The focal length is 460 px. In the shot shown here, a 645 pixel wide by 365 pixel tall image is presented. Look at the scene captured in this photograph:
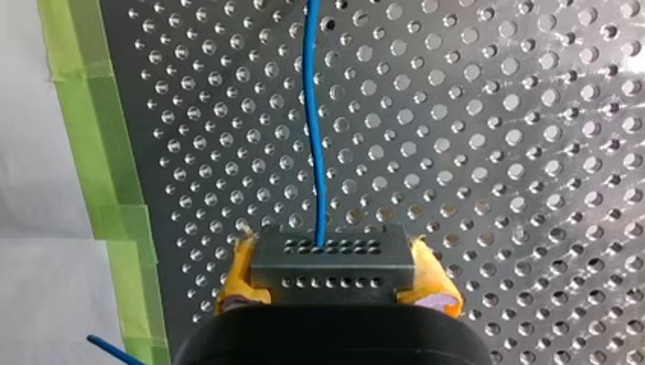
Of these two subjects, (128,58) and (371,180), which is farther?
(128,58)

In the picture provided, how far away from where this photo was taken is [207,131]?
12.26 inches

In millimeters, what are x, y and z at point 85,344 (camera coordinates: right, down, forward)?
(-200, 125, 387)

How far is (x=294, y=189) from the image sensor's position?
0.31 metres

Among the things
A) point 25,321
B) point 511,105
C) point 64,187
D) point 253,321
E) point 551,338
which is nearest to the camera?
point 253,321

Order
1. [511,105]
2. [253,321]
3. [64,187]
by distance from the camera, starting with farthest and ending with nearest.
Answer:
[64,187] → [511,105] → [253,321]

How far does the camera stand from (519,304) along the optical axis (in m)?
0.29

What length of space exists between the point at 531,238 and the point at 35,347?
1.375 ft

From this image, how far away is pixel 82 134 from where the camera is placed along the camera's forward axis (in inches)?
13.21

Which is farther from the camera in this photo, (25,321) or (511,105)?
(25,321)

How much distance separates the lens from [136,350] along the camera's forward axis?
369 mm

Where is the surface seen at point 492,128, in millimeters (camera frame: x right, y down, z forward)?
(98, -39, 268)

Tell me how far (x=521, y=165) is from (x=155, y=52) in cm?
24.4

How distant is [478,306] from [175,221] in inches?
8.53

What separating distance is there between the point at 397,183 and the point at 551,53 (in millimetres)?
111

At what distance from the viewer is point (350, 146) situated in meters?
0.29

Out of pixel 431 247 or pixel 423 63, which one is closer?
pixel 423 63

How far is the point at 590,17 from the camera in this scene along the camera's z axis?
0.24 meters

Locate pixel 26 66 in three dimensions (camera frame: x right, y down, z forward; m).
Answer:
(-0.218, -0.095, 0.336)

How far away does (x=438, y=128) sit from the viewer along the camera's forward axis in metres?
0.28

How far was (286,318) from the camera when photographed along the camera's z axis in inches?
3.26

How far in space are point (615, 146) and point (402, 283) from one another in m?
0.21

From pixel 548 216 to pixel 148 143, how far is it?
10.49 inches
